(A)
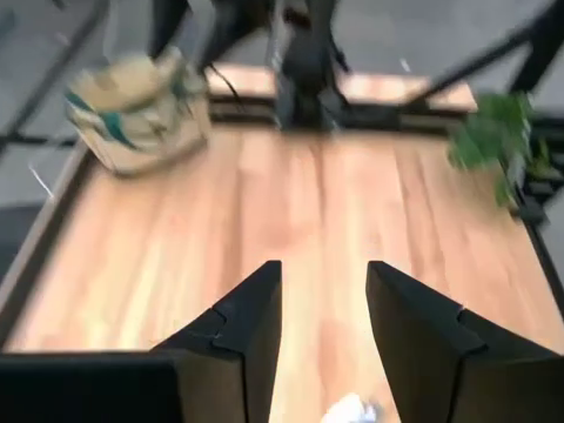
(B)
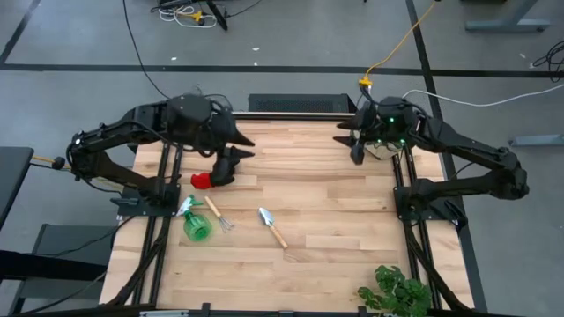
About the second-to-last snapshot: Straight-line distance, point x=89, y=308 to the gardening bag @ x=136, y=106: 28.4 cm.
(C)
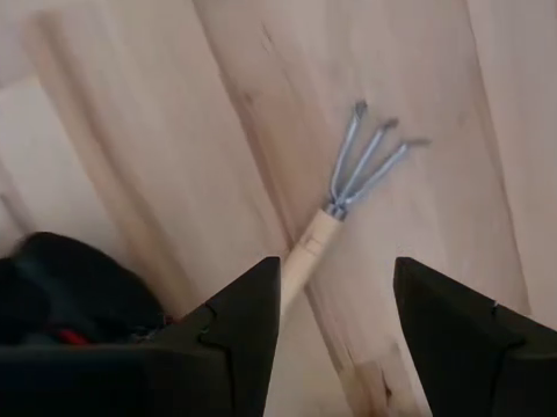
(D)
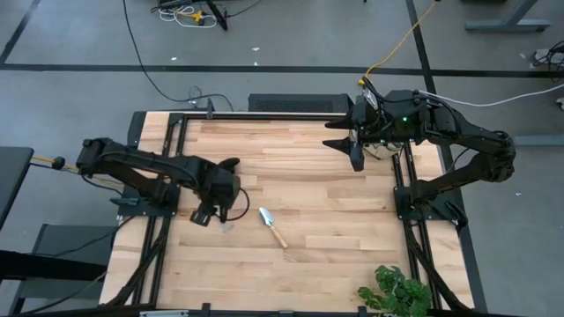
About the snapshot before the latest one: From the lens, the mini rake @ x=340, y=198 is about 21.9 cm away.
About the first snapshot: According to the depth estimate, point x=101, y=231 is 57.7 cm from the camera.
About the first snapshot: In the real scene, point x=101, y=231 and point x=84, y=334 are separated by 15.7 cm, point to point.
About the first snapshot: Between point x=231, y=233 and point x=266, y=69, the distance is 42.3 cm.
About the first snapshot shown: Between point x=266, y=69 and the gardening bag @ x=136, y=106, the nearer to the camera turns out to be the gardening bag @ x=136, y=106.
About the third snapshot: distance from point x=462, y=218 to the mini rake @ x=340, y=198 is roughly 7.8 cm
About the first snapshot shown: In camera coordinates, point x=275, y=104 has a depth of 74.0 cm.
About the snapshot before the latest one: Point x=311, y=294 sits 23.7 cm from the camera.
